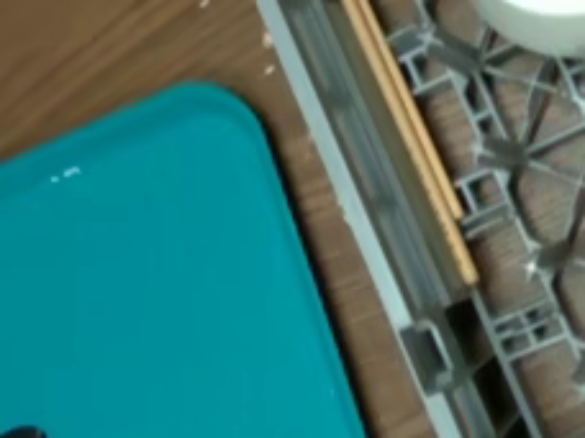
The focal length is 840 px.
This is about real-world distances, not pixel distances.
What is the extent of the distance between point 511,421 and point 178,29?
0.292 metres

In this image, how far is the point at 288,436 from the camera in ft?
1.561

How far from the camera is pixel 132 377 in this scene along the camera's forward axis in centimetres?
52.1

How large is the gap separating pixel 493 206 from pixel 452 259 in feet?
0.114

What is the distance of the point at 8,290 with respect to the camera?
559 mm

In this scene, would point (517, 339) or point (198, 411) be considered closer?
point (517, 339)

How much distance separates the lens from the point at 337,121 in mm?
360

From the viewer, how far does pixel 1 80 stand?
0.562 metres

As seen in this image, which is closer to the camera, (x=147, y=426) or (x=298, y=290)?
(x=298, y=290)

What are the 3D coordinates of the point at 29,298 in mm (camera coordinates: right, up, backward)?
(-156, -48, -552)

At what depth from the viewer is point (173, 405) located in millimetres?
508

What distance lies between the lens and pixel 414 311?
346 millimetres

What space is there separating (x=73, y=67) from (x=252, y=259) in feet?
0.555

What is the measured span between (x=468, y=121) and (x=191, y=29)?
17.9 centimetres

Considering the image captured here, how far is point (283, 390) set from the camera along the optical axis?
477 millimetres

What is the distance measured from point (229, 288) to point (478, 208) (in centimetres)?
15.6

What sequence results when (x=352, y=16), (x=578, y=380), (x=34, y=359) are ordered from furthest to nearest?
1. (x=34, y=359)
2. (x=352, y=16)
3. (x=578, y=380)

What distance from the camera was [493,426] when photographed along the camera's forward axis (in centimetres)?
37.9

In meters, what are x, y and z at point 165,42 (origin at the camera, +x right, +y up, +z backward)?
(-0.072, 0.105, -0.509)

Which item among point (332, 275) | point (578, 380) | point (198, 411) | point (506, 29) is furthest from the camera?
point (198, 411)

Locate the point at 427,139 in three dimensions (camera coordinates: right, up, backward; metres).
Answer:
(0.068, 0.040, -0.413)

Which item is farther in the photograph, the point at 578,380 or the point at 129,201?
the point at 129,201

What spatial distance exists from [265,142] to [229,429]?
16.4 centimetres
